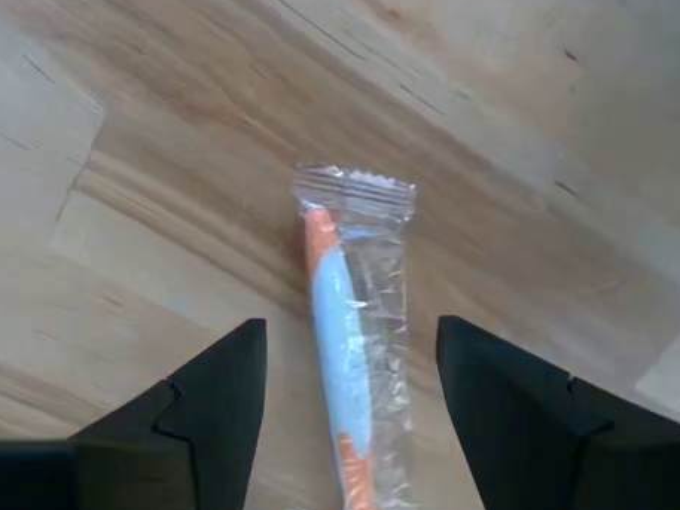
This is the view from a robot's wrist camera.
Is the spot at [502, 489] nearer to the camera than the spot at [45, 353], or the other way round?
spot at [502, 489]
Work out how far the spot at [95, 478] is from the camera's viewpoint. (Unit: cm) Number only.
3.6
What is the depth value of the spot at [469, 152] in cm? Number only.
12.6
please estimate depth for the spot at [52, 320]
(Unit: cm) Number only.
12.1
